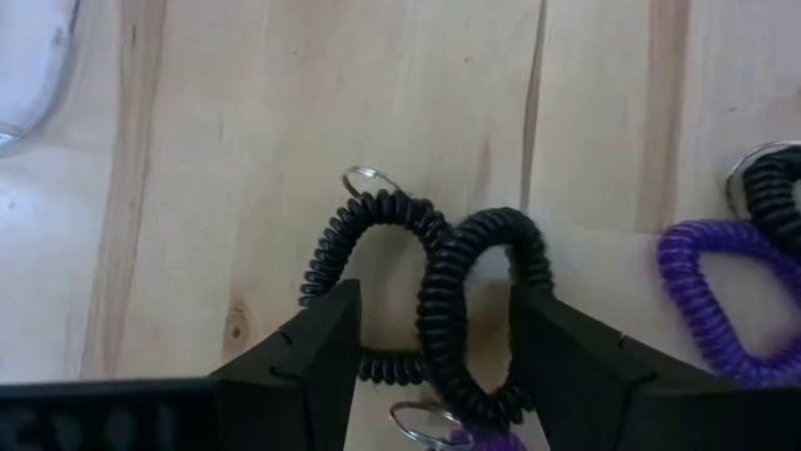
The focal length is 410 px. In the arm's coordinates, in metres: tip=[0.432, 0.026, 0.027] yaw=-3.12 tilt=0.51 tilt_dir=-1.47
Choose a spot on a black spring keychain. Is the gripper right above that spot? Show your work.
Black spring keychain: pixel (426, 295)
Where the gripper would land: (441, 298)
Gap right in the image ≈ -0.005 m
Gap up in the image ≈ 0.001 m
Image right, in the arm's axes = (cos(yaw), sin(yaw)) = (cos(-3.12), sin(-3.12)) = (-1.000, -0.022)
Image up, in the arm's axes = (-sin(yaw), cos(yaw)) = (0.022, -1.000)
Move = gap right × image right + gap up × image up = -0.005 × (-1.000, -0.022) + 0.001 × (0.022, -1.000) = (0.005, -0.001) m
New position = tip + move = (0.432, 0.026) + (0.005, -0.001) = (0.437, 0.025) m
Distance to move = √(0.005² + (-0.001)²) = 0.005 m
Lined up (within 0.02 m)? 0.005 < 0.02, so yes
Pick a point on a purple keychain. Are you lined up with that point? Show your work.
Purple keychain: pixel (707, 301)
Where the gripper would land: (441, 298)
Gap right in the image ≈ 0.074 m
Gap up in the image ≈ -0.002 m
Image right, in the arm's axes = (cos(yaw), sin(yaw)) = (cos(-3.12), sin(-3.12)) = (-1.000, -0.022)
Image up, in the arm's axes = (-sin(yaw), cos(yaw)) = (0.022, -1.000)
Move = gap right × image right + gap up × image up = 0.074 × (-1.000, -0.022) + (-0.002) × (0.022, -1.000) = (-0.074, 0.000) m
New position = tip + move = (0.432, 0.026) + (-0.074, 0.000) = (0.358, 0.026) m
Distance to move = √((-0.074)² + 0.000²) = 0.074 m
Lined up (within 0.02 m)? 0.074 ≥ 0.02, so no
